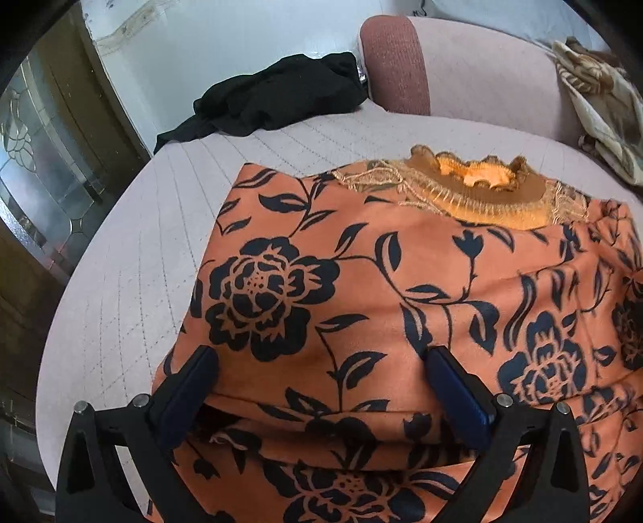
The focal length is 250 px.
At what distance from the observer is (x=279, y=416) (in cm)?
9.1

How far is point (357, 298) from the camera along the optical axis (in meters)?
0.120

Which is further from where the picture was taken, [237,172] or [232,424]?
[237,172]

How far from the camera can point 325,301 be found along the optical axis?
0.122 metres

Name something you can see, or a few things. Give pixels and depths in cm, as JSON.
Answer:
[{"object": "quilted sofa seat", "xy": [133, 258], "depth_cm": 23.1}, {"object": "orange floral garment", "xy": [402, 290], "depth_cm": 11.7}]

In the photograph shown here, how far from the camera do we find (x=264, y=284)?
129 millimetres

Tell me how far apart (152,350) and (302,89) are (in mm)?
382

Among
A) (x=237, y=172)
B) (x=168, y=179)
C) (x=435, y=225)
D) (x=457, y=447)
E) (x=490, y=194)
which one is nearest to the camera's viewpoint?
(x=457, y=447)

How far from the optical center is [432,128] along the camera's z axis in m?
0.283

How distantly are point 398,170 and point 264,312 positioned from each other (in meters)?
0.161

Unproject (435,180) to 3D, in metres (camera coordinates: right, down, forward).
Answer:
(0.098, -0.082, 0.184)

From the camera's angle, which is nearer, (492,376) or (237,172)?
(492,376)

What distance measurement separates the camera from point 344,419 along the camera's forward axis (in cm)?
8.9

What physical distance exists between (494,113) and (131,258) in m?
0.614

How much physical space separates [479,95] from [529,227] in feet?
1.089

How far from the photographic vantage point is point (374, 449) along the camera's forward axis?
0.272 feet

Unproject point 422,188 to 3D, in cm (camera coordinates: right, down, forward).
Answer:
(8.3, -7.2, 18.1)

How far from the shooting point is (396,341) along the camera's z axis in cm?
10.5
